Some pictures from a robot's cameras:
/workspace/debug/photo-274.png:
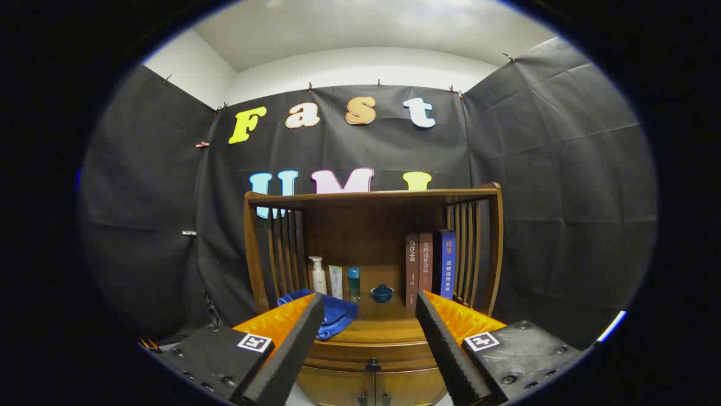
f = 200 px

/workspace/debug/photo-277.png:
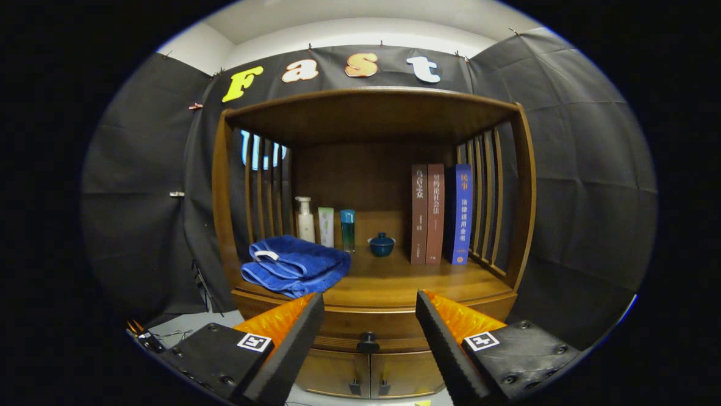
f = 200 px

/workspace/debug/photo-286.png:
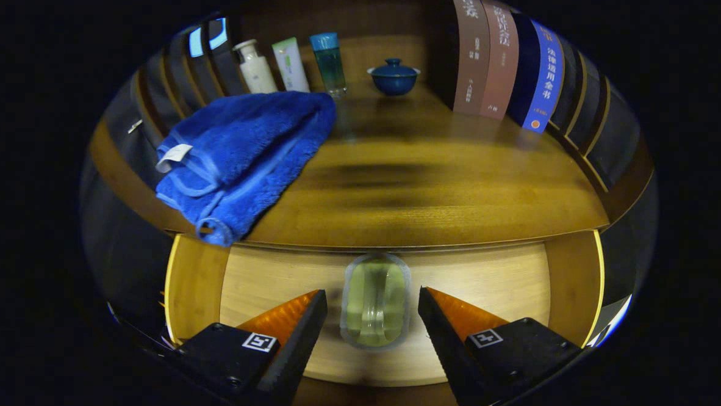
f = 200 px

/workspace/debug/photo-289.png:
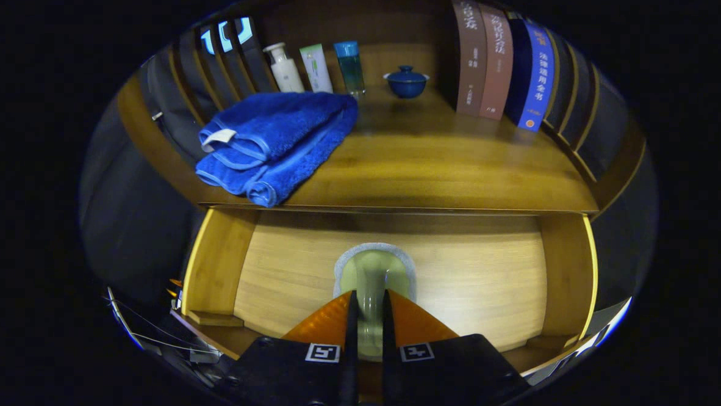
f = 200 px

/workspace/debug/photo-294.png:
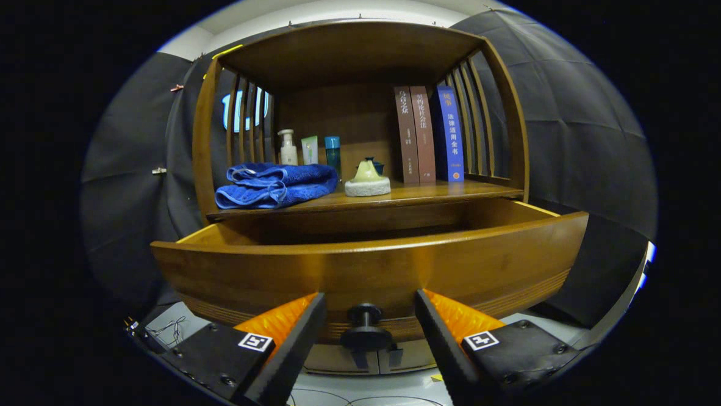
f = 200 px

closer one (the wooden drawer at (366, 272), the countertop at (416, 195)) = wooden drawer
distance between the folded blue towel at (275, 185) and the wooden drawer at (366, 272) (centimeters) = 20.1
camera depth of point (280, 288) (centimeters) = 13.7
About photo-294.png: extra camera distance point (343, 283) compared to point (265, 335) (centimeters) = 6.3
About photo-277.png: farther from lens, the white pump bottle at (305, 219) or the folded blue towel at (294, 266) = white pump bottle
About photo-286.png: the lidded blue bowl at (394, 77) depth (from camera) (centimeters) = 21.0
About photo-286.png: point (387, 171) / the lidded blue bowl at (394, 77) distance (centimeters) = 17.0
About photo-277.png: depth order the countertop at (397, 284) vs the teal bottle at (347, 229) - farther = teal bottle
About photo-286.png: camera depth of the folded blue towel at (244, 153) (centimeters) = 12.4
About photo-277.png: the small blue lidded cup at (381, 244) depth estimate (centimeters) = 49.5
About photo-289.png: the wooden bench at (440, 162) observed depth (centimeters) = 18.4
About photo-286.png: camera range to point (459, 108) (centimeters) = 20.3
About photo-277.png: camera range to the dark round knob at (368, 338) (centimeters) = 24.8
